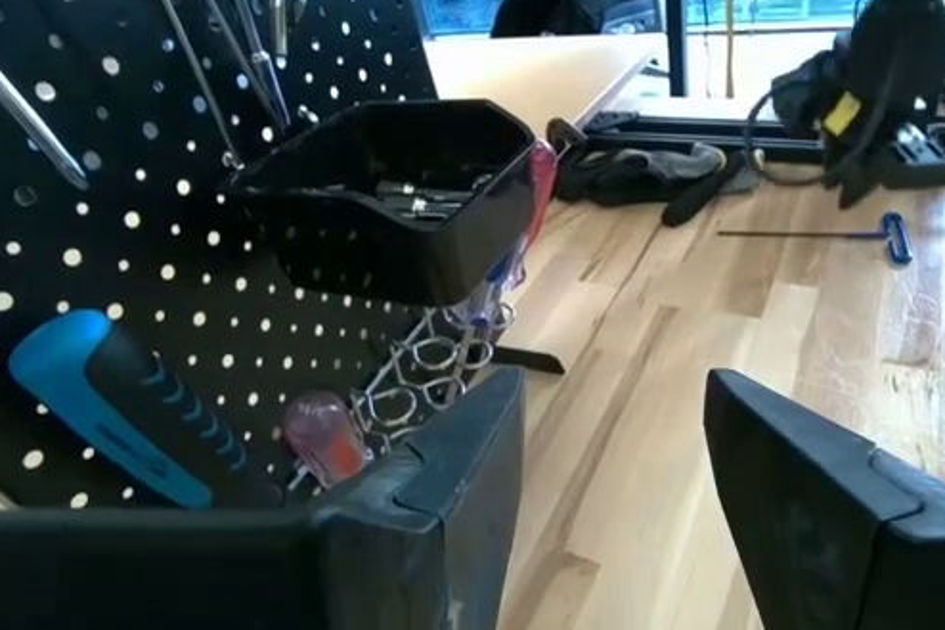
If the blue T-handle hex key at (892, 230) had to be moved to sit on the centre marker, should it go left or right? Return JSON.
Answer: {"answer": "left"}
Say the blue T-handle hex key at (892, 230) is blown rightward. Does it drift toward the edge or the middle of the image? Return JSON.
Answer: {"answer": "the edge"}
